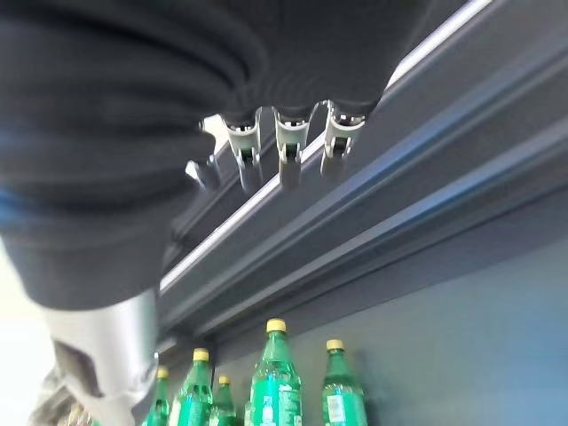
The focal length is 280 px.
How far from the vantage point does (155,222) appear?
6.0cm

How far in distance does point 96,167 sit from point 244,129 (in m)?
0.095

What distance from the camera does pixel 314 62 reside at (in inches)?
2.49

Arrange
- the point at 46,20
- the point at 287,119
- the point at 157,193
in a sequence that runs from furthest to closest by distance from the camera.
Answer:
the point at 287,119, the point at 157,193, the point at 46,20

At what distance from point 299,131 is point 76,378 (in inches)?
5.15

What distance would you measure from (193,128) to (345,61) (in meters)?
0.038

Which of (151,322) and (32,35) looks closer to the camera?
(32,35)

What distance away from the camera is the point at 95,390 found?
0.228 feet

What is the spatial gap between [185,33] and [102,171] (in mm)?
27

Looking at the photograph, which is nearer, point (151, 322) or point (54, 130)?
point (54, 130)

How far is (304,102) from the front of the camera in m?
0.076

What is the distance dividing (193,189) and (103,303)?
0.104 ft

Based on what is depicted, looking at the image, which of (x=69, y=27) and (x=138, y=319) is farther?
(x=138, y=319)

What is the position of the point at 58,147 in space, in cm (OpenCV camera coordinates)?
(-3.4, -1.3, 4.5)

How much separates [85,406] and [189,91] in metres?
0.086

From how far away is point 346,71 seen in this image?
0.067 meters

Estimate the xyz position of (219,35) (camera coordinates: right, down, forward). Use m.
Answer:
(-0.009, -0.033, 0.047)

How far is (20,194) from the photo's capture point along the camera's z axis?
0.157ft

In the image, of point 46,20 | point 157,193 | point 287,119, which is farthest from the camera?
point 287,119

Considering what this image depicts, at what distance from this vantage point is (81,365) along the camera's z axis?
0.066 meters

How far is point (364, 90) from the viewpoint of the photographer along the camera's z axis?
0.238 ft

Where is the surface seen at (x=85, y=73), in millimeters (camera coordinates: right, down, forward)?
(-28, -23, 43)

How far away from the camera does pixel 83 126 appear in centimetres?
4.5
